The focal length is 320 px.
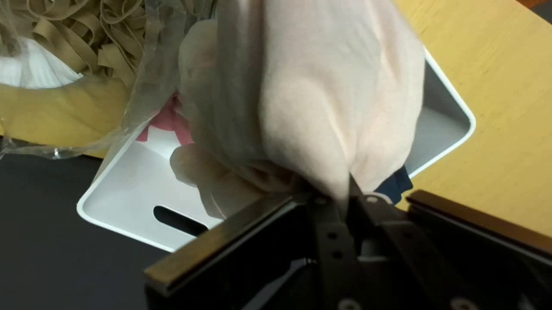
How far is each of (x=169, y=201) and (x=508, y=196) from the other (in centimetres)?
73.5

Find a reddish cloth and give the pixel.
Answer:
(167, 120)

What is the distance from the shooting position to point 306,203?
12.5cm

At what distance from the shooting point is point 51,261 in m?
0.547

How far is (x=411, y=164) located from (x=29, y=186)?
21.36 inches

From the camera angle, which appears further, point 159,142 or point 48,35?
point 159,142

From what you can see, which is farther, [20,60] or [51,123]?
[51,123]

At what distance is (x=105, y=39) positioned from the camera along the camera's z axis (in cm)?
38.4

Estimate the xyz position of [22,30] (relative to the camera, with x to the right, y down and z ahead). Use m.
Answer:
(-0.288, -0.142, 0.359)

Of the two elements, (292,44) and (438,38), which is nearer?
(292,44)

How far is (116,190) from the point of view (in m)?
0.407

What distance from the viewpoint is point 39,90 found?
414 millimetres

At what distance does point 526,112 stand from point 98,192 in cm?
70.1

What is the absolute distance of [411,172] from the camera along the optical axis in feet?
1.300

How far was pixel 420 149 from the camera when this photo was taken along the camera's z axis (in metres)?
0.394

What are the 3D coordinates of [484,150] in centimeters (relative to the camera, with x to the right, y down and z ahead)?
(40.6, -1.1, 62.0)

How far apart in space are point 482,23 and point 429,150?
22.3 centimetres

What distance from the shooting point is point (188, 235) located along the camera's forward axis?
1.492 ft
